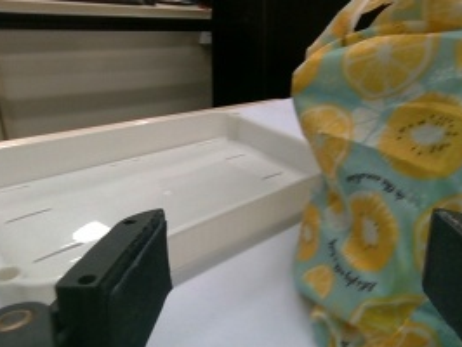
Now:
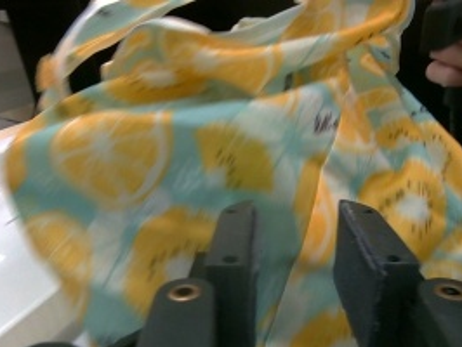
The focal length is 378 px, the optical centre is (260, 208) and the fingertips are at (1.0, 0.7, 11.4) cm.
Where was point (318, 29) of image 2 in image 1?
out of view
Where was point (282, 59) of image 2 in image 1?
out of view
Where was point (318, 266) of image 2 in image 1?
out of view
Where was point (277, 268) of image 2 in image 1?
out of view
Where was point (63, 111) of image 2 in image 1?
[343, 43]
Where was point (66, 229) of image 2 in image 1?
[335, 113]
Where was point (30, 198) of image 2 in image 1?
[311, 95]
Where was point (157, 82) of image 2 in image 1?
[413, 27]
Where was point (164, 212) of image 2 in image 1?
[416, 98]
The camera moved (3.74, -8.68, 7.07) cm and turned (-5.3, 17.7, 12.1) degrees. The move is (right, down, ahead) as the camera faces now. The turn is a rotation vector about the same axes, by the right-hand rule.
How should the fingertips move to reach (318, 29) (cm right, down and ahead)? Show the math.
Same point in image 1: out of view, so can't triangulate
Depth ≈ 14.1 cm
Right of the camera = (x - centre x) * depth / focal length = (318 - 260) * 14.1 / 378 = 2.2 cm
Down from the camera = (y - centre y) * depth / focal length = (29 - 208) * 14.1 / 378 = -6.7 cm
Offset = (right, down, depth) - fingertips = (2.2, -6.7, 14.1) - (1.0, 0.7, 11.4) = (1.2, -7.4, 2.7) cm
Would closing now pinch that exact spot? no
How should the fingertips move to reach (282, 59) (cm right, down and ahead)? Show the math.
Same point in image 1: out of view, so can't triangulate
Depth ≈ 13.3 cm
Right of the camera = (x - centre x) * depth / focal length = (282 - 260) * 13.3 / 378 = 0.8 cm
Down from the camera = (y - centre y) * depth / focal length = (59 - 208) * 13.3 / 378 = -5.2 cm
Offset = (right, down, depth) - fingertips = (0.8, -5.2, 13.3) - (1.0, 0.7, 11.4) = (-0.2, -5.9, 1.9) cm
Would closing now pinch that exact spot? no
